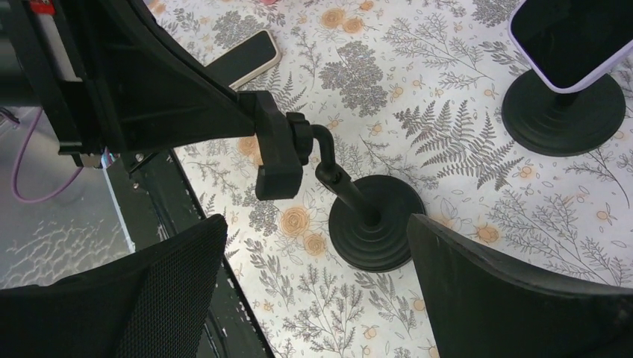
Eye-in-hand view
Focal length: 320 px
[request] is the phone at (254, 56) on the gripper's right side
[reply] No.
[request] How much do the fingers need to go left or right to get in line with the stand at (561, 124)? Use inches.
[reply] 10.1 inches to the right.
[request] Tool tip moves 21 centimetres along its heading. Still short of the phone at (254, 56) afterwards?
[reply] Yes.
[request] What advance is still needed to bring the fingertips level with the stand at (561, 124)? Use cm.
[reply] 18.1 centimetres.
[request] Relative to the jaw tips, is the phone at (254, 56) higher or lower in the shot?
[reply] Higher.
